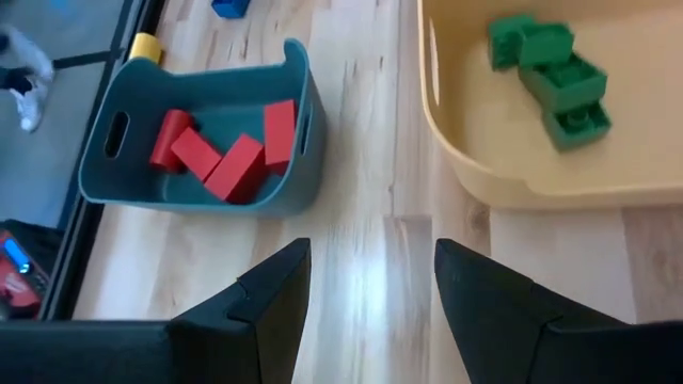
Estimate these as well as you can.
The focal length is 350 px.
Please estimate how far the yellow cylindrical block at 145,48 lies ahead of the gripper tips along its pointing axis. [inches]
approx. 13.7 in
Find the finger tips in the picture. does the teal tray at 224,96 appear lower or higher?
higher
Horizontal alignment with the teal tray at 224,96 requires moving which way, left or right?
left
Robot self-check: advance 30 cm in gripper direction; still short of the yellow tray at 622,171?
nope
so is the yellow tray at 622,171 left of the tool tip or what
nope
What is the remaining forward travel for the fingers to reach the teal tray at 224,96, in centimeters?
approx. 27.0 cm
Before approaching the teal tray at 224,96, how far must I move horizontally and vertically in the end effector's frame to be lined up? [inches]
left by 5.3 in, up by 1.2 in
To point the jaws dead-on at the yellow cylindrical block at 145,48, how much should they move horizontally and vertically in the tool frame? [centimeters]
left by 25.0 cm, up by 8.1 cm
